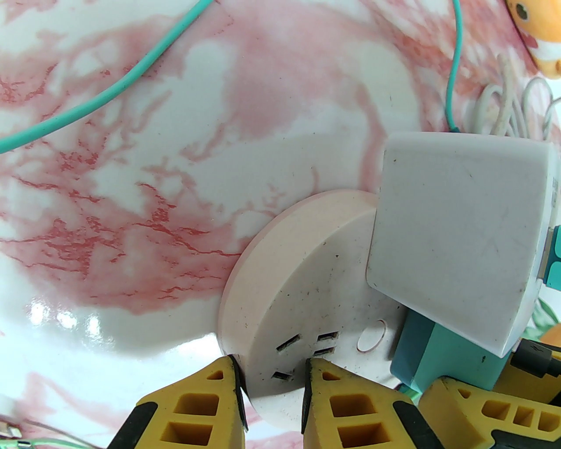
Input: Please tell me the depth of point (349, 269) as seen from the camera. (in m) Just the number.
Output: 0.084
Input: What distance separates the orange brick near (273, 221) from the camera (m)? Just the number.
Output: Orange brick not visible.
Input: At which pixel can you see the round pale-pink socket, and how far away, in m?
Output: (298, 272), 0.077m
Input: Is there a white cube adapter in this image? (Y/N)
Output: Y.
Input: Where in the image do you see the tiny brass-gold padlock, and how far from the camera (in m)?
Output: Not found.
